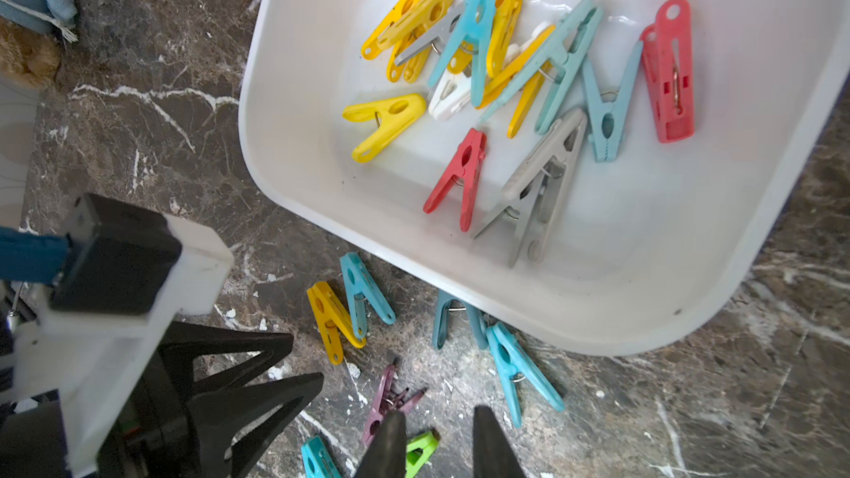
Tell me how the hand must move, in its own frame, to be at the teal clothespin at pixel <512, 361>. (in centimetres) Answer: The fingertips will meet the teal clothespin at pixel <512, 361> after a gripper-frame move of 4.2 centimeters right, 5.0 centimeters down and 7.4 centimeters forward.
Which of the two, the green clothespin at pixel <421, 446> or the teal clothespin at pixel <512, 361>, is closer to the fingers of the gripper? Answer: Between the teal clothespin at pixel <512, 361> and the green clothespin at pixel <421, 446>, the end-of-arm tool is nearest to the teal clothespin.
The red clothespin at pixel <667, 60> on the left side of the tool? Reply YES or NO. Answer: NO.
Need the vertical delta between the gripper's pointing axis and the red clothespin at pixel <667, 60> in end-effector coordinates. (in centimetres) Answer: In the gripper's frame, the red clothespin at pixel <667, 60> sits relative to its pointing line, up or down, at 9.3 centimeters up.
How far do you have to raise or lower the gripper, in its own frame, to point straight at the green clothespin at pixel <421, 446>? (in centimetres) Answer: The TCP, moving up or down in gripper coordinates to center on the green clothespin at pixel <421, 446>, needs to go 11.7 centimeters down.
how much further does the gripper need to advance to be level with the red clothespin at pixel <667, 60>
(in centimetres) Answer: The approach-axis offset between the TCP and the red clothespin at pixel <667, 60> is 10.1 centimeters.
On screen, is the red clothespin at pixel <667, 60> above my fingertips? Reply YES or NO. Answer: YES.
